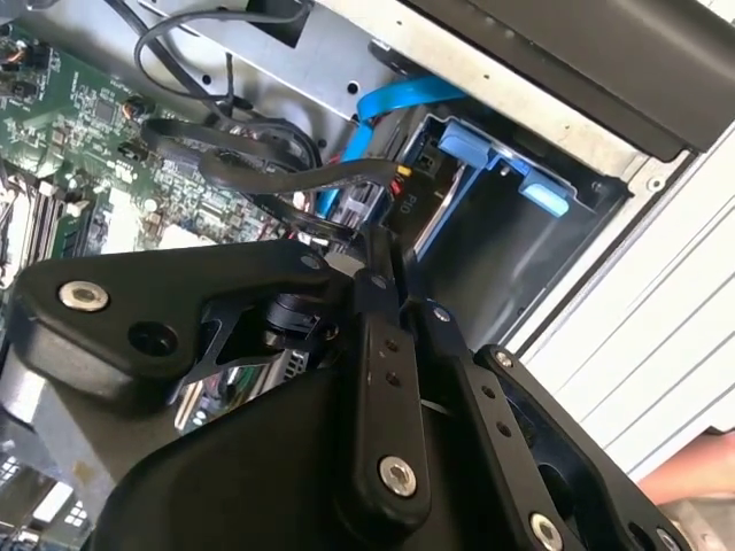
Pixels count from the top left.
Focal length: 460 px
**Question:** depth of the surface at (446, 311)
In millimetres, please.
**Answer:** It's roughly 133 mm from the lens.

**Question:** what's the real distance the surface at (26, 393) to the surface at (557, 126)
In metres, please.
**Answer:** My estimate is 0.14 m.

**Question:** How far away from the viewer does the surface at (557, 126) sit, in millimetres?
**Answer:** 132 mm, roughly.

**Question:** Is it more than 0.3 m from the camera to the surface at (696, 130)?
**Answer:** No

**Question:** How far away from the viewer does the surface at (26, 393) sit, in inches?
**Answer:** Roughly 3 in from the viewpoint.

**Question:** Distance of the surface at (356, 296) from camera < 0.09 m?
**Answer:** No

